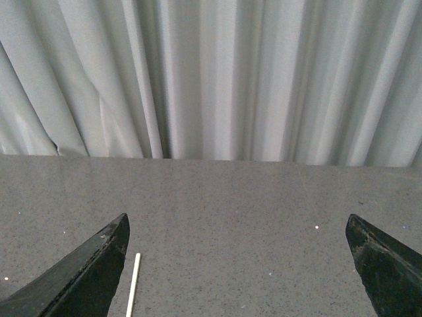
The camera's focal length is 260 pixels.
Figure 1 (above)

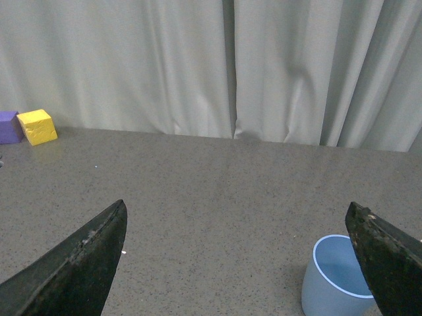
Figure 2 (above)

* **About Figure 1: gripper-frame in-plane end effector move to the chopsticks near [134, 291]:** Left: 12.0 centimetres and down: 28.0 centimetres
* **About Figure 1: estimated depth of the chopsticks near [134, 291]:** 37.6 centimetres
